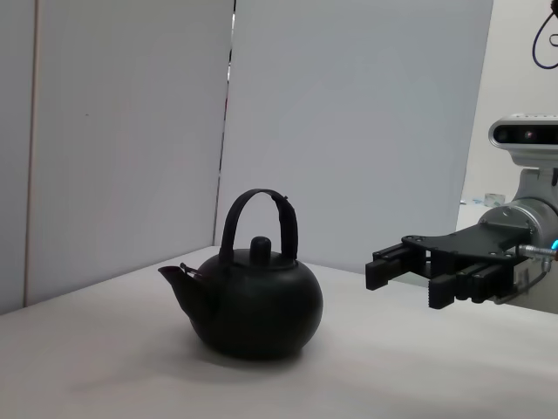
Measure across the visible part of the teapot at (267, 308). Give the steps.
True size: about 13.2 cm
Opposite edges: (223, 234), (294, 353)
Apparent size = sqrt((294 - 223)^2 + (353 - 234)^2) = 139 px
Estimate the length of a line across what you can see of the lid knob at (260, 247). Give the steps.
True size: about 2.9 cm
Opposite edges: (260, 236), (260, 265)
Apparent size = 265 - 236 = 29 px
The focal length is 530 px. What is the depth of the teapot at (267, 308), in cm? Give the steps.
Distance from the camera = focal length * true size / apparent size = 530 * 13.2 / 139 = 50.3 cm
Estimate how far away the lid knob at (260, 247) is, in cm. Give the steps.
Distance from the camera = focal length * true size / apparent size = 530 * 2.9 / 29 = 53.0 cm
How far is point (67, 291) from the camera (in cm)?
63.2
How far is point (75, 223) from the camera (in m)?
0.623
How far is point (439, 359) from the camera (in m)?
0.552
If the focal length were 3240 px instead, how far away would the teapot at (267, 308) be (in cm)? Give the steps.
Distance from the camera = focal length * true size / apparent size = 3240 * 13.2 / 139 = 307.7 cm
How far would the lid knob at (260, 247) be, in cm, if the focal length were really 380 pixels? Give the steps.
Distance from the camera = focal length * true size / apparent size = 380 * 2.9 / 29 = 38.0 cm
